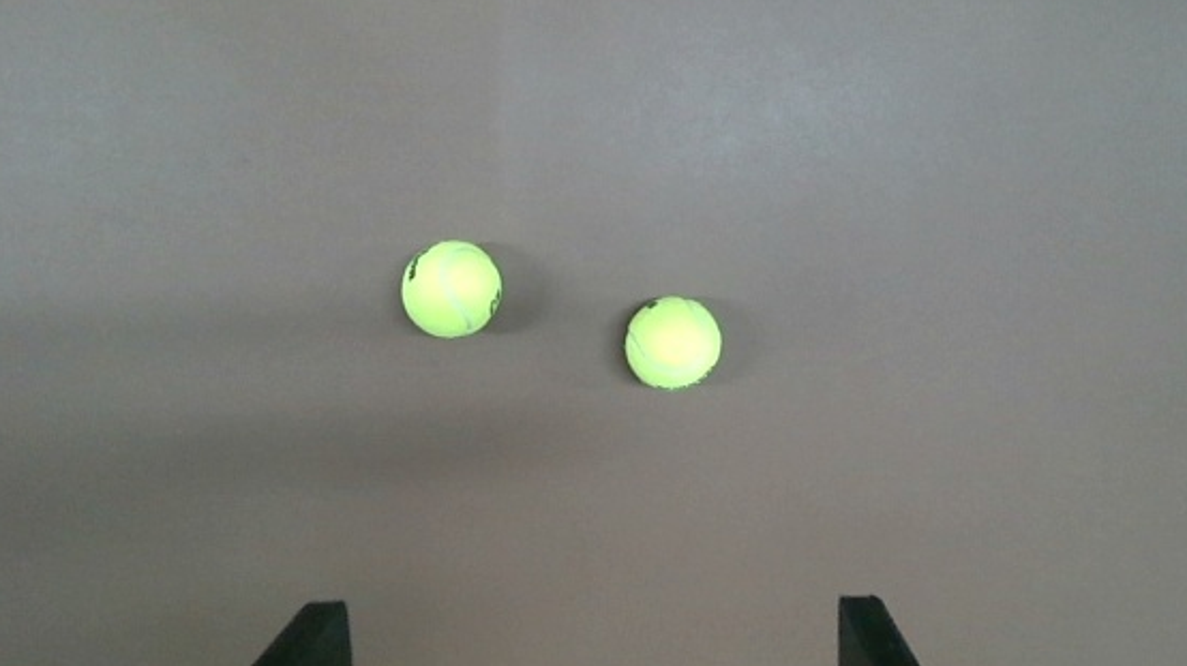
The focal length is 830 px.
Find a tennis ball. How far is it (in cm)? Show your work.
Position in the image: (453, 281)
Opposite edges: (401, 289), (500, 289)
Span in pixels = 500 - 401 = 99 px
Physical span ~ 6.5 cm
Distance = focal length * physical span / span in pixels = 830 * 6.5 / 99 = 54.5 cm
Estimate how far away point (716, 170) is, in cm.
60.6
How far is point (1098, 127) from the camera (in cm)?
61.3
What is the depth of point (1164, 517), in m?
0.662
